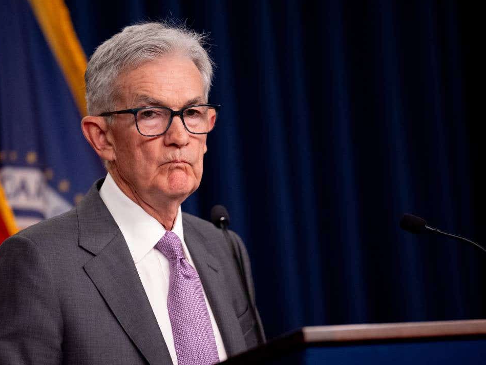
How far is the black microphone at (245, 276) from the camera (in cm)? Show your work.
Opposite edges: (214, 205), (265, 338)
Physical size across the view ≈ 19.2 cm
Apparent size = sqrt((265 - 214)^2 + (338 - 205)^2) = 142 px
Focal length ≈ 3280 px
Distance = focal length * physical size / apparent size = 3280 * 19.2 / 142 = 443.5 cm
